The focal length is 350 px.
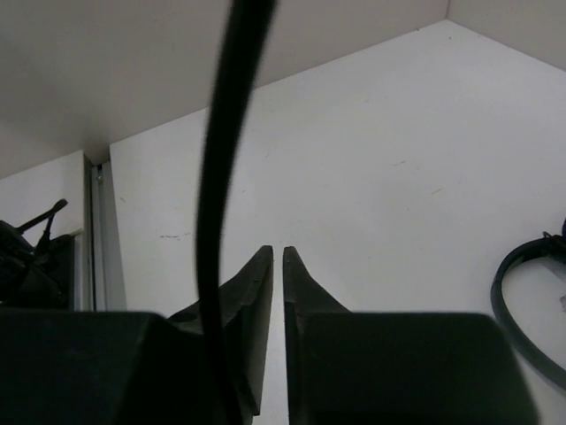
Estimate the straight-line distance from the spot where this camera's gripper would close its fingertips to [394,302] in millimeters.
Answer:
223

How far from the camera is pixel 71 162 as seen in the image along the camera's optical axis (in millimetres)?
559

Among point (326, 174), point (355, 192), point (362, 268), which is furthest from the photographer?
point (326, 174)

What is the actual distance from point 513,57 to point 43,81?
0.726m

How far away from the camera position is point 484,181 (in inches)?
16.15

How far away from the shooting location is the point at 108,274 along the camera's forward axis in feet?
1.398

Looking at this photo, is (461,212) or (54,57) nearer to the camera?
(461,212)

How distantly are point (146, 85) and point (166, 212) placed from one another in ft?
0.740

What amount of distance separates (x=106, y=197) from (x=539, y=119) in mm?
626

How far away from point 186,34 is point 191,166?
0.202 metres

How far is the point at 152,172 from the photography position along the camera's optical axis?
0.525 metres

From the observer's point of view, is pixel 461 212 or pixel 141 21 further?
pixel 141 21

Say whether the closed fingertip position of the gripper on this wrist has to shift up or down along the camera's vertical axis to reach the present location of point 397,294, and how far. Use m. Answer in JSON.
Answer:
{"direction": "down", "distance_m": 0.063}

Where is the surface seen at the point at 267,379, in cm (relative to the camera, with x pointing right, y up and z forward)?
(-2.1, -15.0, 30.6)

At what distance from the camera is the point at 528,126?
1.507 ft

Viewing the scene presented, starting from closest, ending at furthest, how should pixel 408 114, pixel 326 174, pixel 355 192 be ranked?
1. pixel 355 192
2. pixel 326 174
3. pixel 408 114

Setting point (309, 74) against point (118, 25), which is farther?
point (309, 74)

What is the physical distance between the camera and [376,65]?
0.620 metres

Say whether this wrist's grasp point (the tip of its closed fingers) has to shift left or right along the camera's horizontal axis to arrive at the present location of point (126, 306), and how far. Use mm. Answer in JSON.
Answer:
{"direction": "left", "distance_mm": 178}

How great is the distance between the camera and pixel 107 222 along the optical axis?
48.7 cm

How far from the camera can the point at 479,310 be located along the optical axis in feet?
1.034

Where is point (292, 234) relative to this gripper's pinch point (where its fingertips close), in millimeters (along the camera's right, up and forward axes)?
(8, -9, 258)

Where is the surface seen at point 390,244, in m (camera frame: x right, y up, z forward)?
(0.108, -0.038, 0.375)

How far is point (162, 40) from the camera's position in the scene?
514mm

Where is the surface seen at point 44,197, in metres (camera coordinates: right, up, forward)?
(-0.368, 0.019, 0.513)

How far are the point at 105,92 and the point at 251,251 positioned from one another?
0.357 m

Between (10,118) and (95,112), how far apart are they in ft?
0.364
